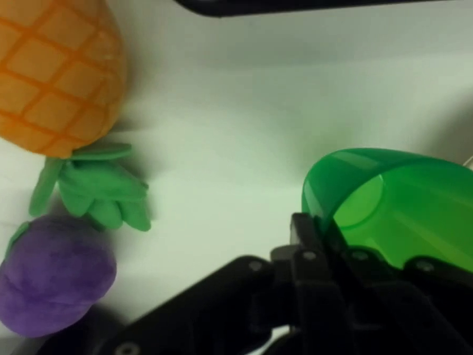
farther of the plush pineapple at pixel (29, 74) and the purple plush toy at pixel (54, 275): the purple plush toy
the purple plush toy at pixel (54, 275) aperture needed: 0.081 m
